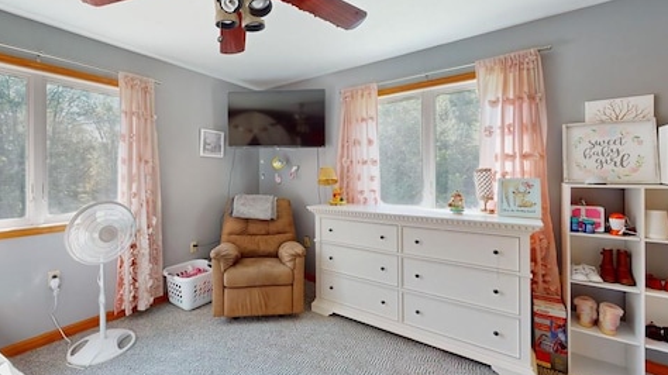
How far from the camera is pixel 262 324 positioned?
7.98ft

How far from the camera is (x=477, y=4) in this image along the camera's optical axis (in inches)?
81.6

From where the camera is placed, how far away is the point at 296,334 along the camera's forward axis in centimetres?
234

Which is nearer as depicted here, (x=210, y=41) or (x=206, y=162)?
(x=210, y=41)

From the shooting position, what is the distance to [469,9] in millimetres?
2118

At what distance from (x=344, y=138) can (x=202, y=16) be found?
169cm

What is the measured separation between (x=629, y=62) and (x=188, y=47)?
3.10m

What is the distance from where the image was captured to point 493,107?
7.98ft

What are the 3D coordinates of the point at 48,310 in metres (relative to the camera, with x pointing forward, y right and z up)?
(1.94, -2.09, -0.90)

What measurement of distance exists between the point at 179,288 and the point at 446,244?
2.23 meters

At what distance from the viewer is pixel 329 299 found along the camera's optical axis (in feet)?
8.90

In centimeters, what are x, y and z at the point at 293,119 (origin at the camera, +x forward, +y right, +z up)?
(309, -45, 72)

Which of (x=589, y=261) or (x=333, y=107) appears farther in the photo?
(x=333, y=107)

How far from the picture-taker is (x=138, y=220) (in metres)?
2.38

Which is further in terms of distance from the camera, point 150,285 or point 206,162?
point 206,162

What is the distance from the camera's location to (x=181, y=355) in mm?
1960

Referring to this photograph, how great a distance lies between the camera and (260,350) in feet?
6.90

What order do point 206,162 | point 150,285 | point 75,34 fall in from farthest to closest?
point 206,162 > point 150,285 > point 75,34

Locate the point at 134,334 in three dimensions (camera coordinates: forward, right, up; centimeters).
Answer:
(213, -153, -112)

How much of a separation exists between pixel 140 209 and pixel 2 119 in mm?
1104

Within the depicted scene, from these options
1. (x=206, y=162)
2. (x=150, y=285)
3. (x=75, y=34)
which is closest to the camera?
(x=75, y=34)

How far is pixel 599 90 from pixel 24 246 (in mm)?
4018

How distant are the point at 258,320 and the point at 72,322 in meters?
1.43
